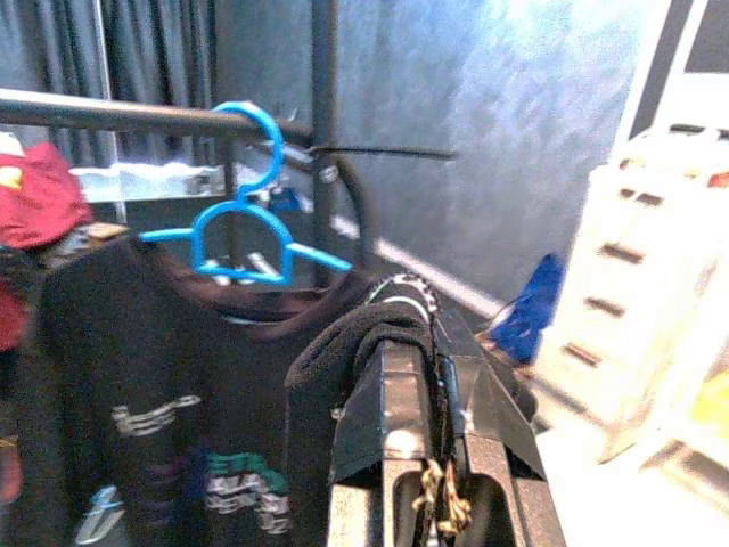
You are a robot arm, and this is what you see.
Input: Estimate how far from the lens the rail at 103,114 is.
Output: 11.3 inches
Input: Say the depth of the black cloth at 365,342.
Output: 3.6 inches
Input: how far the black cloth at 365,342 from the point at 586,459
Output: 51.3 inches
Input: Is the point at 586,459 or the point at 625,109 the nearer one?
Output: The point at 586,459
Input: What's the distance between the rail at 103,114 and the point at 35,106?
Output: 1.4 inches
